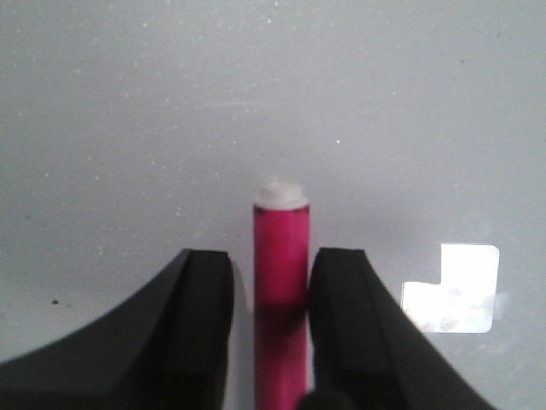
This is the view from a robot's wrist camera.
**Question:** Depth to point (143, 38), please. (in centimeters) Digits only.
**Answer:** 12.3

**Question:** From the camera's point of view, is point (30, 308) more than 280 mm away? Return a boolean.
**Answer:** false

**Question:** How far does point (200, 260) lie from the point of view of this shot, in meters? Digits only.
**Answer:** 0.107

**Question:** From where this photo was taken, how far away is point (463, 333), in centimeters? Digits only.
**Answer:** 13.4

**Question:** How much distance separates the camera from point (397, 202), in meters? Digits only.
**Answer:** 0.129

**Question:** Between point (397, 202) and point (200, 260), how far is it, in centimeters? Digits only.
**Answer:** 6.3

